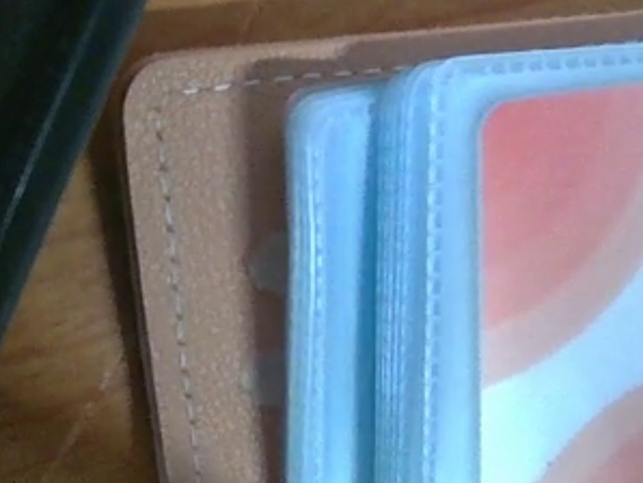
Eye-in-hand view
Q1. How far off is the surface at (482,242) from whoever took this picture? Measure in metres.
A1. About 0.082 m.

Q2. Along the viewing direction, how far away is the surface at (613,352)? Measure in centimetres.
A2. About 9.2 cm.

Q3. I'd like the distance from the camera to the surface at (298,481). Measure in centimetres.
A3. About 8.7 cm.

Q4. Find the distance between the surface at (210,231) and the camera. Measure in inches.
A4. About 3.2 in.

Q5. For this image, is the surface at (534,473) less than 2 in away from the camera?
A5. No.

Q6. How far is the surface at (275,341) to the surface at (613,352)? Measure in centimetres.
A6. About 3.6 cm.

